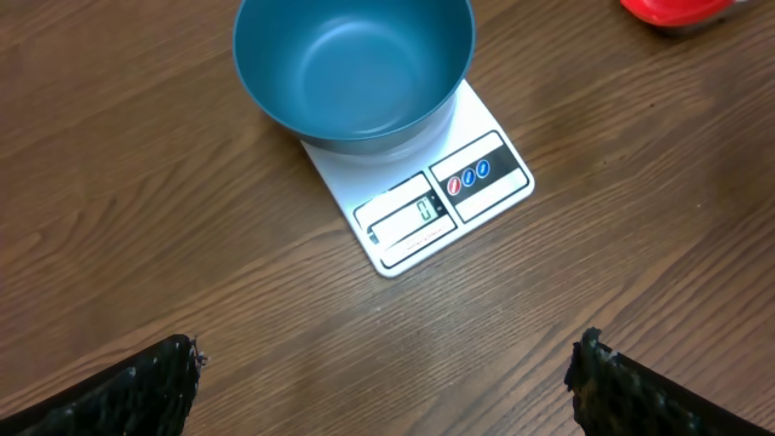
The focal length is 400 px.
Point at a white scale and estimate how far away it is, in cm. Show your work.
Pixel: (418, 193)
Opposite edges: (344, 213), (497, 123)
Size in the image = √((497 - 344)² + (213 - 123)²) = 178 px
True size ≈ 15.1 cm
Depth = focal length · true size / size in the image = 400 · 15.1 / 178 = 33.9 cm
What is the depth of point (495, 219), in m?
0.337
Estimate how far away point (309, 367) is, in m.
0.310
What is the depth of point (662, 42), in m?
0.378
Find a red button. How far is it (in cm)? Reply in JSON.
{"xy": [453, 185], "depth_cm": 32.5}
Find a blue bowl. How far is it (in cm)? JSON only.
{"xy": [354, 66], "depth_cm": 33.2}
